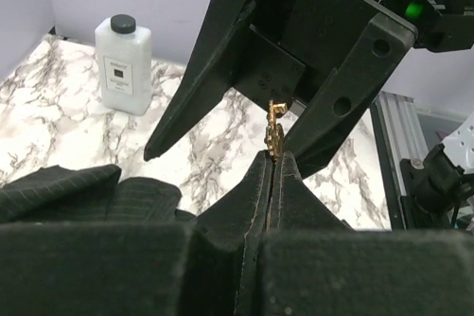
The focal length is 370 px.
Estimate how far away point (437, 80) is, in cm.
87.9
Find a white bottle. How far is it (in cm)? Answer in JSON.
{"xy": [124, 51], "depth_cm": 56.8}
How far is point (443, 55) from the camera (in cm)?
83.1
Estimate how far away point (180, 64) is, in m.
0.822
